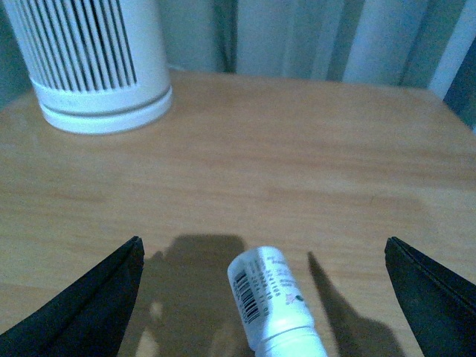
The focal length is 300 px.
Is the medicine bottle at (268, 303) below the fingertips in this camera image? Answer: Yes.
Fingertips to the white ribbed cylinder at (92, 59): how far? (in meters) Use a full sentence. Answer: The distance separating the white ribbed cylinder at (92, 59) from the fingertips is 0.207 m.
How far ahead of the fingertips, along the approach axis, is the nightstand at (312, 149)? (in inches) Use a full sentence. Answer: The approach-axis offset between the TCP and the nightstand at (312, 149) is 6.2 in.
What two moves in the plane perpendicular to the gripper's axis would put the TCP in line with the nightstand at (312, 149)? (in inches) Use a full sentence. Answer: The alignment correction needed for the nightstand at (312, 149) in the end effector's frame is 2.2 in right and 1.3 in down.
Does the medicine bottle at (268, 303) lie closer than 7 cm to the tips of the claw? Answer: yes
